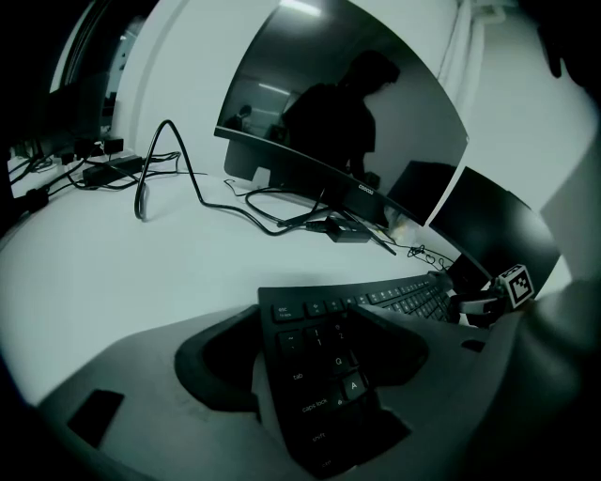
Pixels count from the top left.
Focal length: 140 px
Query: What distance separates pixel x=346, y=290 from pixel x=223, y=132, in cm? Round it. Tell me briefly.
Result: Pixel x=346, y=290 and pixel x=223, y=132 sit about 28 centimetres from each other.
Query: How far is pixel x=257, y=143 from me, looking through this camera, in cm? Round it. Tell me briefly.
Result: From the viewpoint of this photo, pixel x=257, y=143 is 20 centimetres away.
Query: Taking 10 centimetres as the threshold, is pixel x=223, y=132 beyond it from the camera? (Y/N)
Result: Y.
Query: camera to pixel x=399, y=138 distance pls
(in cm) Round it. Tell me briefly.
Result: Along the camera's viewing axis, pixel x=399, y=138 is 23 centimetres out.
